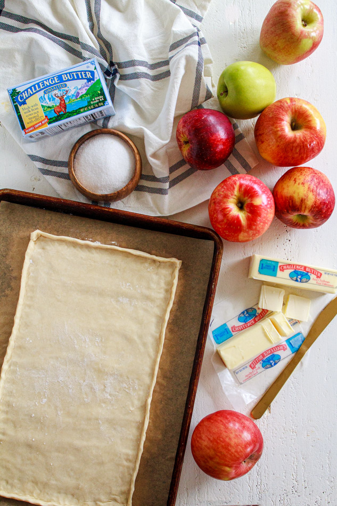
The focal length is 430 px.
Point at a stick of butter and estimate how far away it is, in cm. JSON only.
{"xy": [248, 343], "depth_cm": 55.9}
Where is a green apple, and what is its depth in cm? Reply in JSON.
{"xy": [245, 89], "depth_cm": 52.2}
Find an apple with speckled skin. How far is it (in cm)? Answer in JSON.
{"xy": [226, 445], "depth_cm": 50.3}
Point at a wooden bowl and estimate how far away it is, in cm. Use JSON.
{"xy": [114, 194], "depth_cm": 52.4}
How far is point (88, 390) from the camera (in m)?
0.519
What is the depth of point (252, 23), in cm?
58.4
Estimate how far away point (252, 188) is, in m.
0.517
